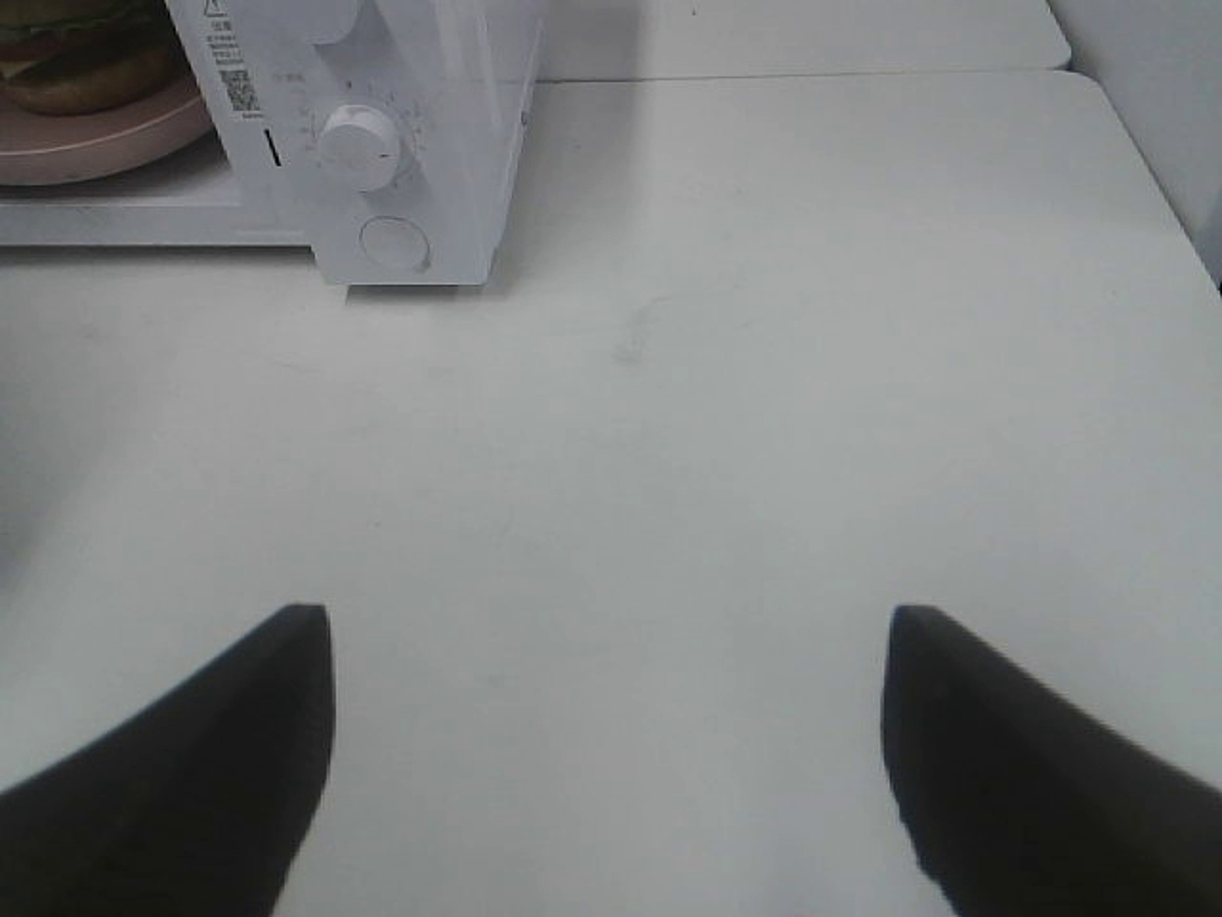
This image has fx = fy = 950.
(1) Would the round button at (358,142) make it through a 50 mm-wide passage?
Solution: Yes.
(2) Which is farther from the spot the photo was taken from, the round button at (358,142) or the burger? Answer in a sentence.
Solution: For the round button at (358,142) versus the burger, the deeper object is the burger.
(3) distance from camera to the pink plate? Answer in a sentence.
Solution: The estimated depth of the pink plate from the camera is 506 mm.
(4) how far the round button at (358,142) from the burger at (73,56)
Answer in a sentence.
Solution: In the real scene, the round button at (358,142) and the burger at (73,56) are separated by 247 mm, point to point.
